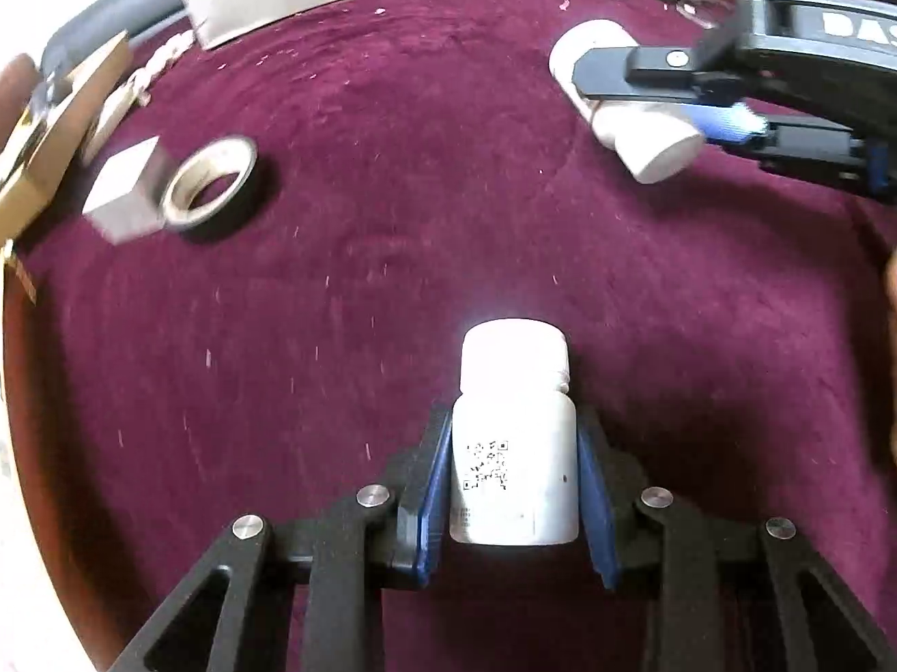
In a selfie-style mirrored version of this photo, is the tape roll on the right side?
Options: yes | no
-> yes
Is it true that the tape roll is closer to the camera than the white bottle seen at [515, 421]?
Options: no | yes
-> no
From the camera's view, does putting your hand on the left side of the white bottle seen at [515, 421] and pushing move the white bottle seen at [515, 421] toward the tape roll?
Options: no | yes
-> no
Which of the white bottle seen at [515, 421] or the tape roll sits with a smaller gap to the image's lower border?
Options: the tape roll | the white bottle
-> the white bottle
